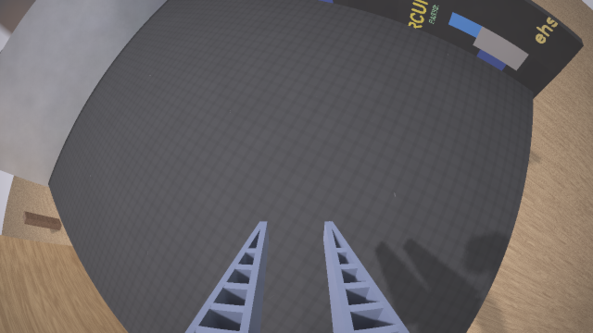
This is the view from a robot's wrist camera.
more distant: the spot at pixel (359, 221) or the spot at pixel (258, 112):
The spot at pixel (258, 112)
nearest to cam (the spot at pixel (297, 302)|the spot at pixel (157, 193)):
The spot at pixel (297, 302)
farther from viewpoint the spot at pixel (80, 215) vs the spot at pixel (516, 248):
The spot at pixel (516, 248)
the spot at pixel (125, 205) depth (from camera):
38 centimetres
